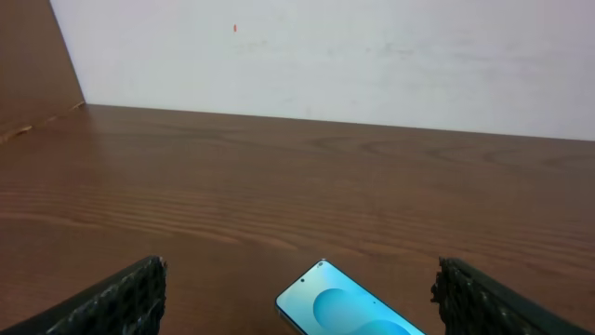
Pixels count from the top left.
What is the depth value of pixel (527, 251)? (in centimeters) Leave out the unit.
32.7
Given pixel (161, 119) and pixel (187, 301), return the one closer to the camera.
pixel (187, 301)
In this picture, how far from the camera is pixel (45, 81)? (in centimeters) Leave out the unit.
56.5
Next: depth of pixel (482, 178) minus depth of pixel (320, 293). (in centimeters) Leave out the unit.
18.5
